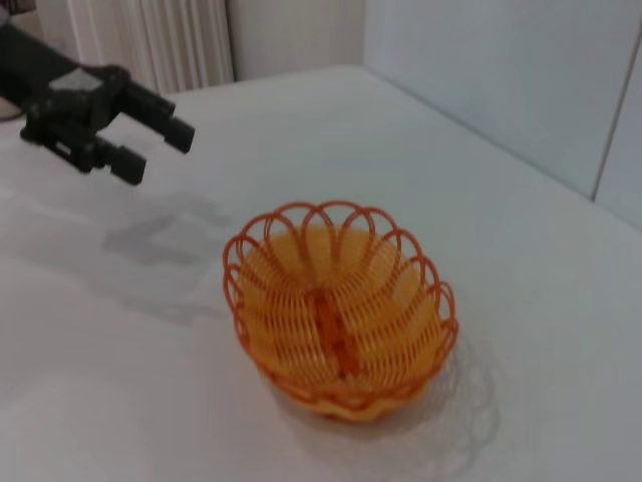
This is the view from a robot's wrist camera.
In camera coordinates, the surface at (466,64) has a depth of 62 cm.
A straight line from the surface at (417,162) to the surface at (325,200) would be 11 cm long.
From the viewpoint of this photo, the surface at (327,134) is 63 cm away.
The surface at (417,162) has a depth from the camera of 57 cm.
